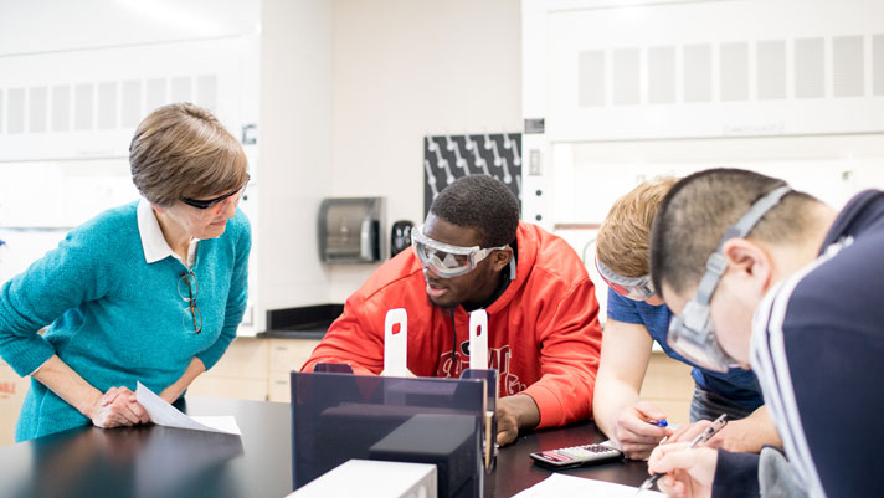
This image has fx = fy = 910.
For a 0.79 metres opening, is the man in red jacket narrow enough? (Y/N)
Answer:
Y
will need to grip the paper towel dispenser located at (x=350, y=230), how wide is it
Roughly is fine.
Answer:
0.3 metres
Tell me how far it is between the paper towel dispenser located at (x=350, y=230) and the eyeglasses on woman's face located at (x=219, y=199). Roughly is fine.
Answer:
1.9 metres
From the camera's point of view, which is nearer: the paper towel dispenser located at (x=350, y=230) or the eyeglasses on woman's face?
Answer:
the eyeglasses on woman's face
